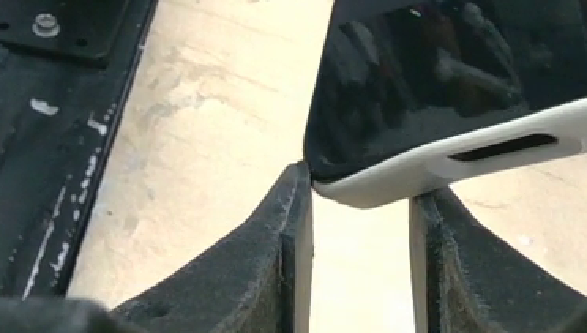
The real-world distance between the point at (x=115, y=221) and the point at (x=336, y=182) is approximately 23.1 cm.
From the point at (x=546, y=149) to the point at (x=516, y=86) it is 1.1 cm.
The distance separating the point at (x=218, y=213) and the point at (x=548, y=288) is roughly 27.3 cm.
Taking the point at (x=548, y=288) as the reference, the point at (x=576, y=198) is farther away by 31.8 cm.
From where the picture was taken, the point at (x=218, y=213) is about 34.6 cm away.
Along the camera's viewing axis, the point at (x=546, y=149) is 9.9 cm out.
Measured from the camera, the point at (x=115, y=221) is 33.3 cm away.
